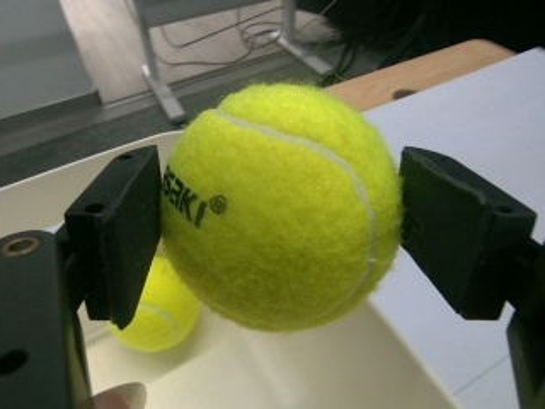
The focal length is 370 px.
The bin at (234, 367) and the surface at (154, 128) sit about 144.6 cm from each other.
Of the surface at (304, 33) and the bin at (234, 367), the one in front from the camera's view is the bin at (234, 367).
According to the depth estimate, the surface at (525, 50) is 128.0 cm from the camera.
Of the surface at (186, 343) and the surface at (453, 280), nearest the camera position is the surface at (453, 280).
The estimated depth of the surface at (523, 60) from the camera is 59.4 cm.
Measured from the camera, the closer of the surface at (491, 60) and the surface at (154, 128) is the surface at (491, 60).
